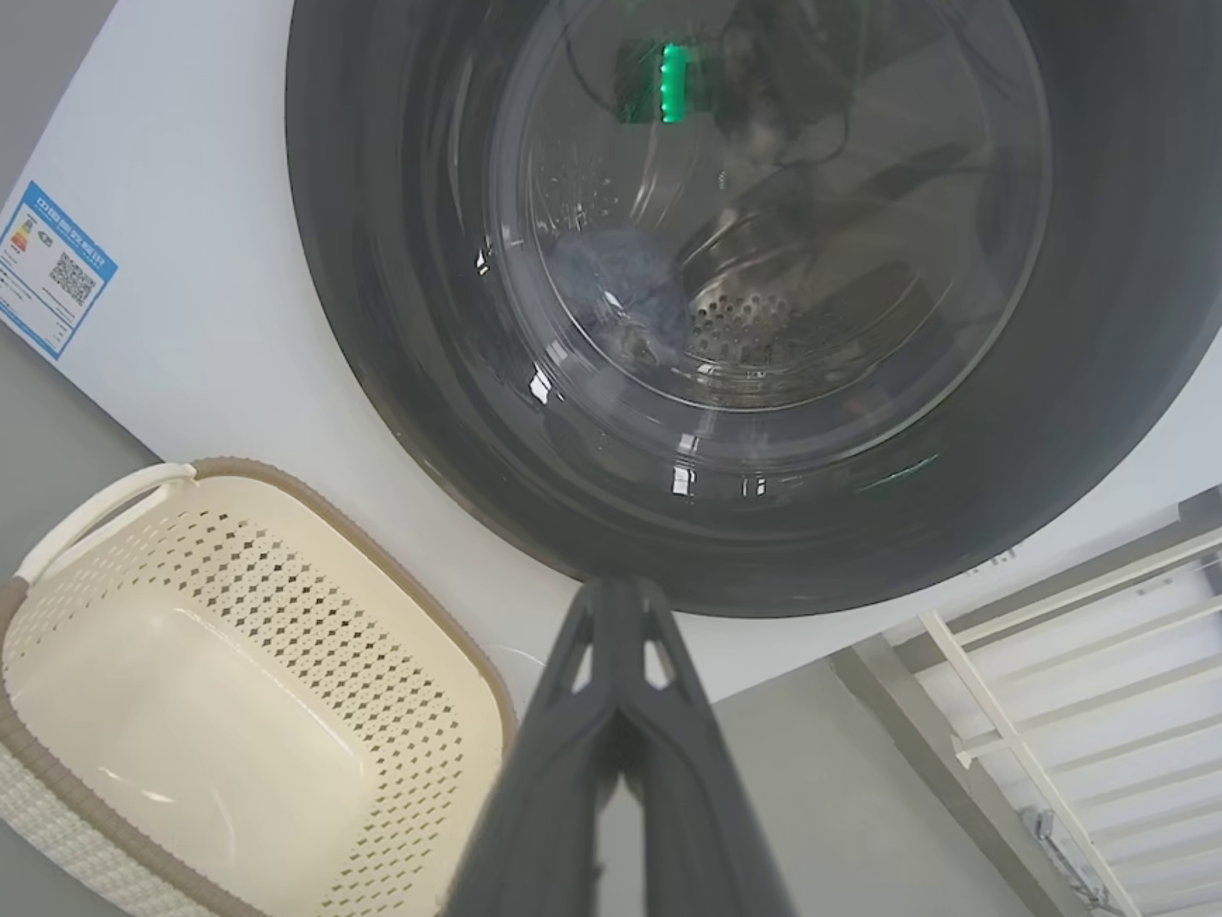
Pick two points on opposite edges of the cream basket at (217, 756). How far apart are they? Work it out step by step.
True size: about 24.8 cm
Edge pixels: (126, 909), (355, 527)
Size in pixels = sqrt((355 - 126)^2 + (909 - 527)^2) = 445 px
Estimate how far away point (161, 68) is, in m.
0.357
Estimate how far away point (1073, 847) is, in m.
2.036
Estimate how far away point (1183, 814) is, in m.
1.920
